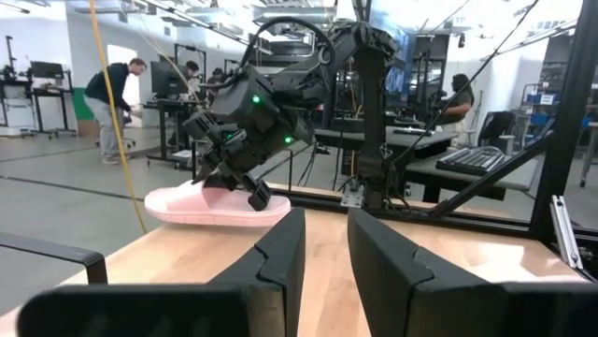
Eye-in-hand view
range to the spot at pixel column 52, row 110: 489.8 centimetres
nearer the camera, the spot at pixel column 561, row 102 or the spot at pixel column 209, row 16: The spot at pixel column 561, row 102
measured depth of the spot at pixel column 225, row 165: 45.9 centimetres
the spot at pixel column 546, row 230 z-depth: 65.0 centimetres
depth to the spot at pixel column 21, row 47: 458.7 centimetres
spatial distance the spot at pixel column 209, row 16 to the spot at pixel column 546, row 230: 536.9 centimetres
